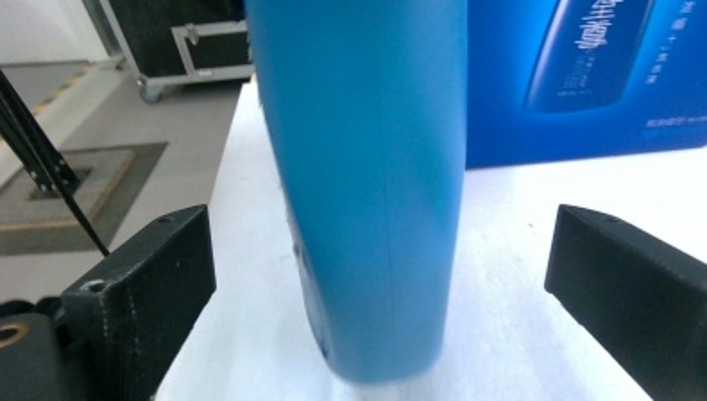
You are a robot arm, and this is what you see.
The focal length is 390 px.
**i need the depth for the surface at (638, 151)
Answer in a sentence.**
From the viewpoint of this photo, the surface at (638, 151) is 300mm away.

**Which object lies further away from the lens, the surface at (210, 170) or the surface at (516, 265)? Answer in a sentence.**
Comparing the surface at (210, 170) with the surface at (516, 265), the object at greater depth is the surface at (210, 170).

**Farther one, the surface at (102, 332) or the surface at (264, 231)? Answer in a sentence.**
Between the surface at (102, 332) and the surface at (264, 231), the greater distance from the camera belongs to the surface at (264, 231).

**40mm — is the surface at (126, 326) closer than that to the camera?**
no

**Compute the depth of the surface at (627, 31) in camera coordinates. Answer in a sentence.**
The surface at (627, 31) has a depth from the camera of 236mm.

